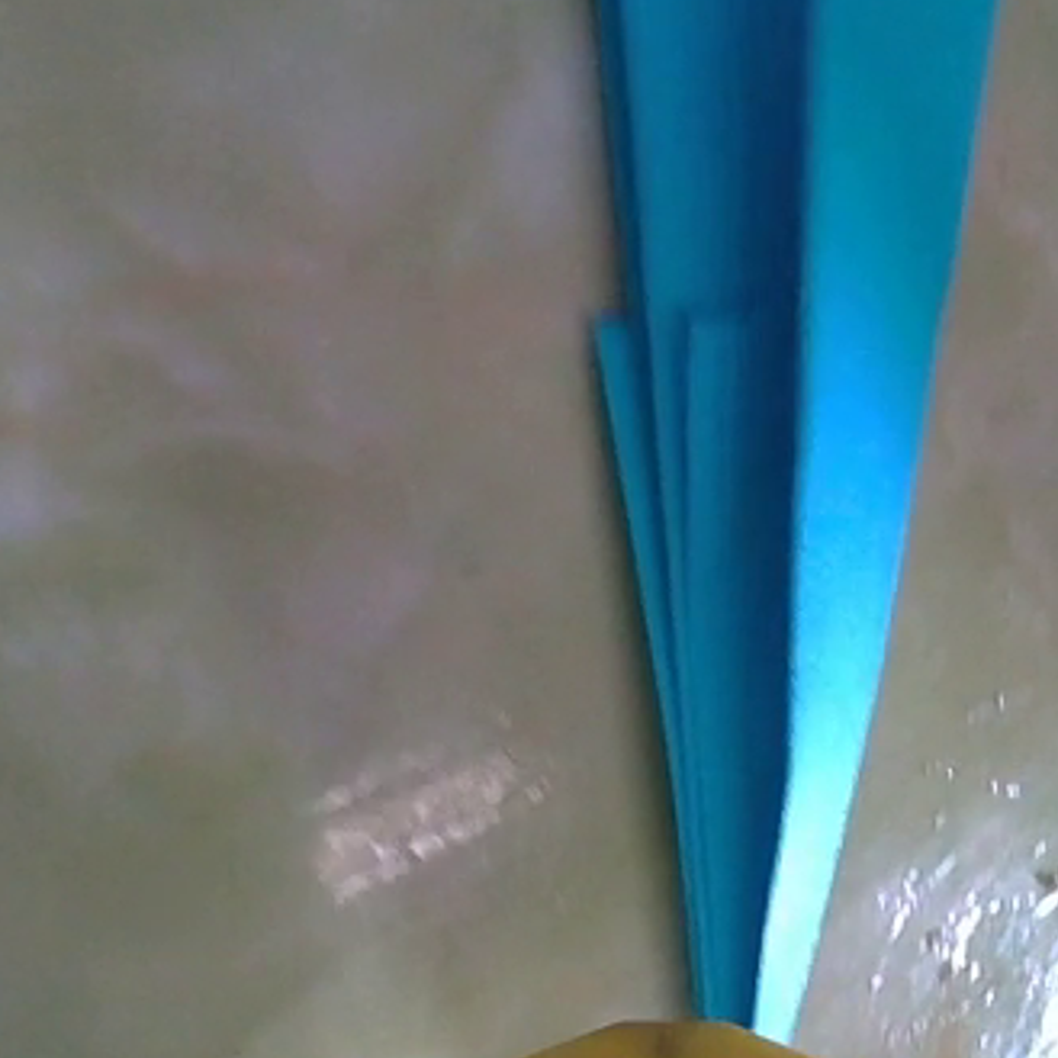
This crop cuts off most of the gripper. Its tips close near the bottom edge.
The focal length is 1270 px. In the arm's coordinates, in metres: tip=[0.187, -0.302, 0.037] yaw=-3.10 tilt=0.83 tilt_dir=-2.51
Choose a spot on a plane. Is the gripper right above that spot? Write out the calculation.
Plane: pixel (799, 233)
Going straight down, the gripper lands at: (472, 923)
Error right in the image ≈ 0.033 m
Error up in the image ≈ 0.066 m
Image right, in the arm's axes = (cos(yaw), sin(yaw)) = (cos(-3.10), sin(-3.10)) = (-0.999, -0.042)
Image up, in the arm's axes = (-sin(yaw), cos(yaw)) = (0.042, -0.999)
Move = error right · image right + error up · image up = 0.033 · (-0.999, -0.042) + 0.066 · (0.042, -0.999) = (-0.030, -0.067) m
Target = tip + move = (0.187, -0.302) + (-0.030, -0.067) = (0.157, -0.369) m
Distance to move = √((-0.030)² + (-0.067)²) = 0.073 m
Lined up (within 0.02 m)? 0.073 ≥ 0.02, so no
